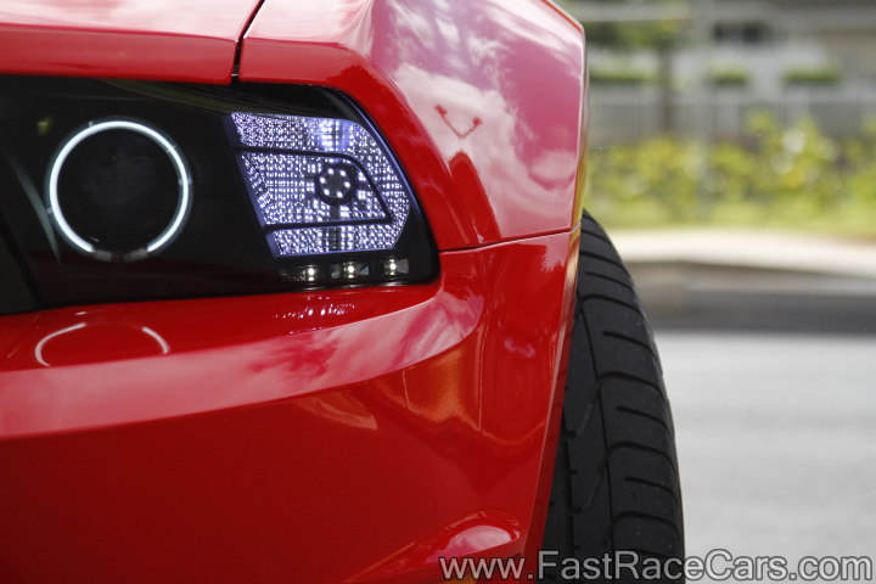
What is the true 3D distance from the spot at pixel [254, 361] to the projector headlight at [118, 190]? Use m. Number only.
0.17
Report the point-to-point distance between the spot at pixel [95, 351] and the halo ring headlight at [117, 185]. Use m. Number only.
0.13
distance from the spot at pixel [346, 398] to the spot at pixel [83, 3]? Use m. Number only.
0.33
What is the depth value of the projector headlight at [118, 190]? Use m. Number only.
1.30
